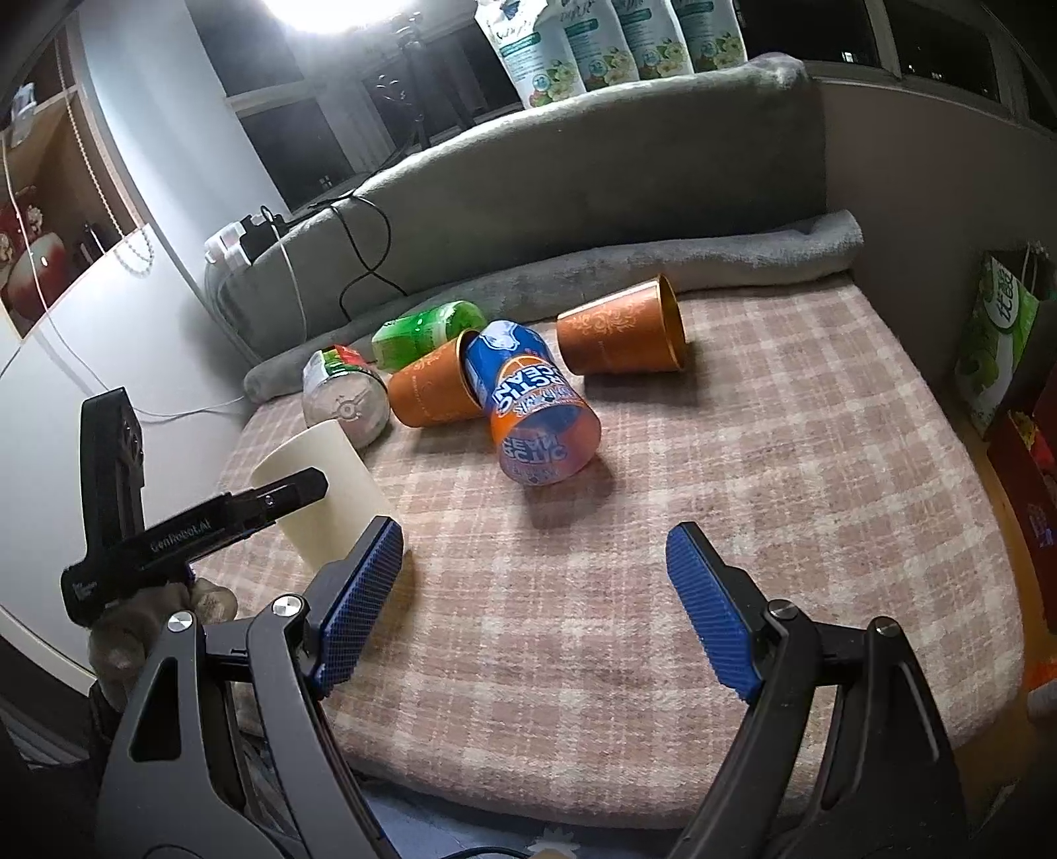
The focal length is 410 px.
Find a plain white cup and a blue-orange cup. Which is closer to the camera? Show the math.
Plain white cup: at (324, 529), depth: about 20.8 cm
Blue-orange cup: at (545, 431), depth: about 23.4 cm
Comparison: 20.8 < 23.4
Answer: plain white cup
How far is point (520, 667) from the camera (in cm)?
18.5
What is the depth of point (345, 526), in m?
0.213
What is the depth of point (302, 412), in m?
0.481
